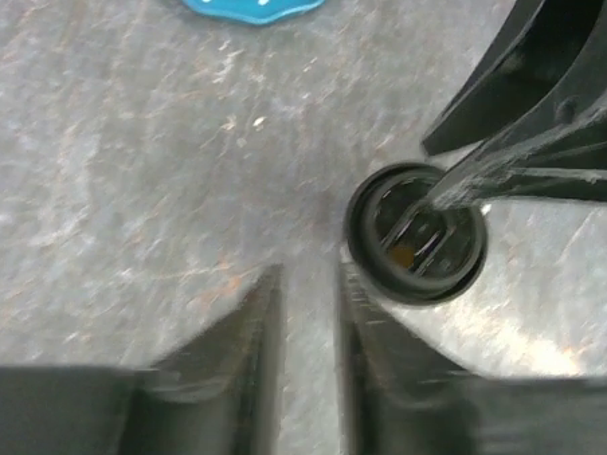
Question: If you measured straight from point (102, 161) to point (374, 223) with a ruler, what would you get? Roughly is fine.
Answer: Roughly 0.24 m.

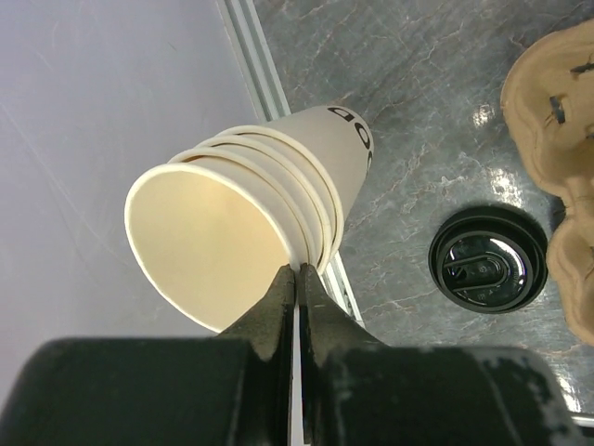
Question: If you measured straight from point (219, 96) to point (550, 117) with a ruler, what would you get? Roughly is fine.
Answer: Roughly 0.31 m.

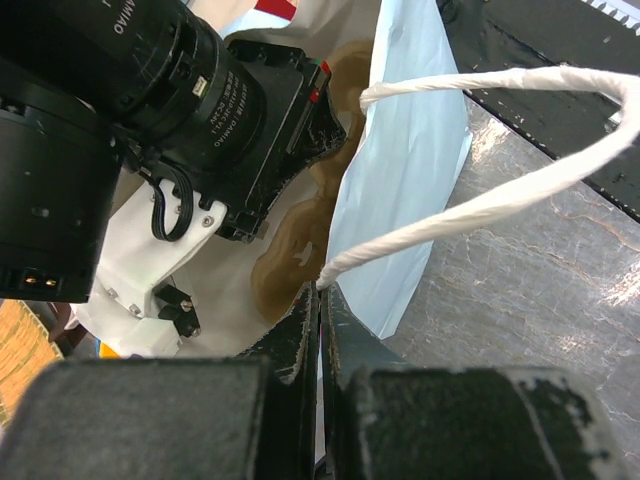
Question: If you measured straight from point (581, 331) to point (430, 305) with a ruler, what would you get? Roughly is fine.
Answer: Roughly 0.13 m.

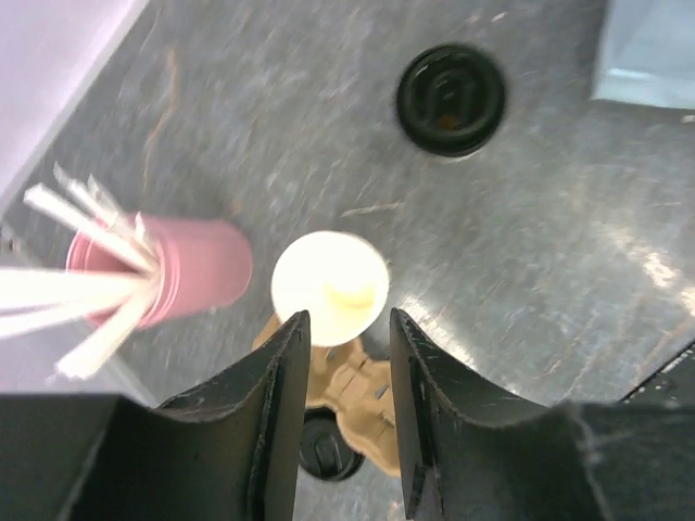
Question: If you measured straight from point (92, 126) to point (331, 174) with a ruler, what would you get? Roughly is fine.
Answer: Roughly 0.34 m.

